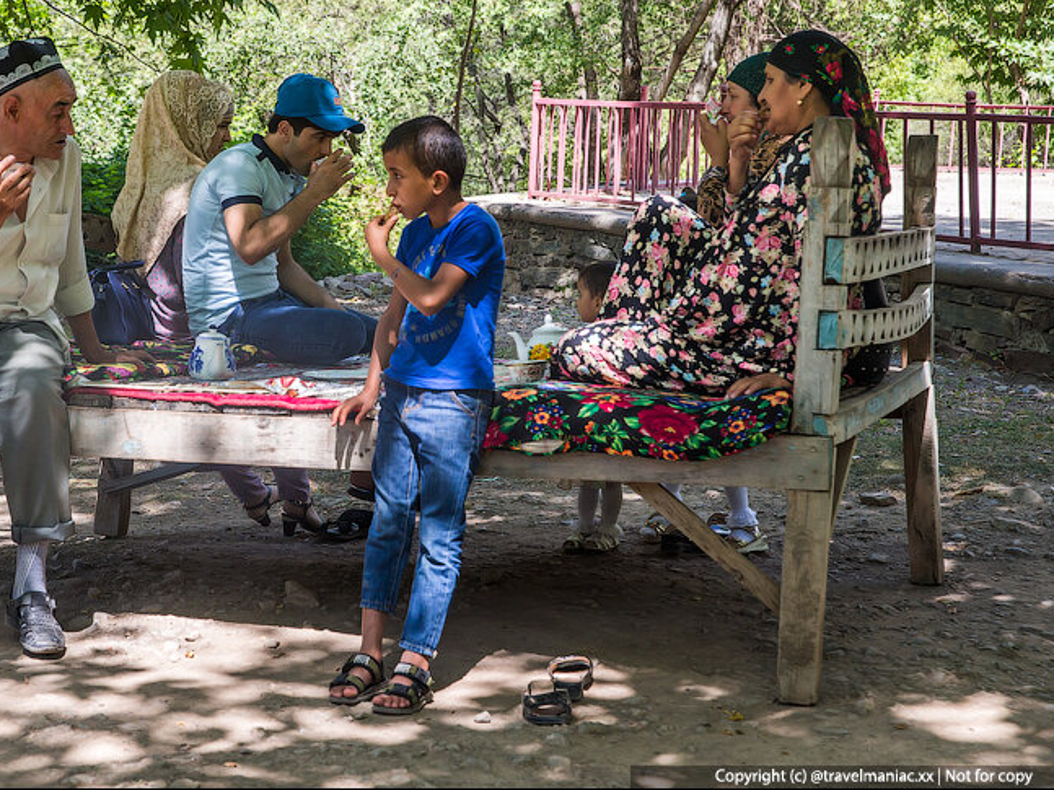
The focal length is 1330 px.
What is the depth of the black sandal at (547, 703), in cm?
318.9
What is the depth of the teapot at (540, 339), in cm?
430.9
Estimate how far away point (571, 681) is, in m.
3.357
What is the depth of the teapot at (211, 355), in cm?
409.4
